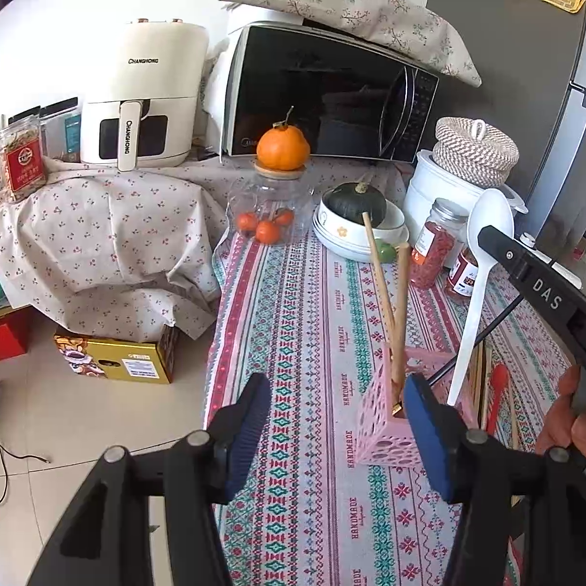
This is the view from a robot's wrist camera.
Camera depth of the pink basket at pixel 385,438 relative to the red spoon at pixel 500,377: closer.
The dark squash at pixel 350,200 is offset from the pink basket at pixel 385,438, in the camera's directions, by 16 millimetres left, 272 millimetres up and 244 millimetres forward.
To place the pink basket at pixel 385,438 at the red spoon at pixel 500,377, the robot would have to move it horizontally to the right in the image.
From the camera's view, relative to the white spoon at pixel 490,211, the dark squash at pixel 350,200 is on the left.
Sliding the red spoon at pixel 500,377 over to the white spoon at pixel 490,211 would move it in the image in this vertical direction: up.
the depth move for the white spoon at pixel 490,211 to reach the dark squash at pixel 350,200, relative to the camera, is farther
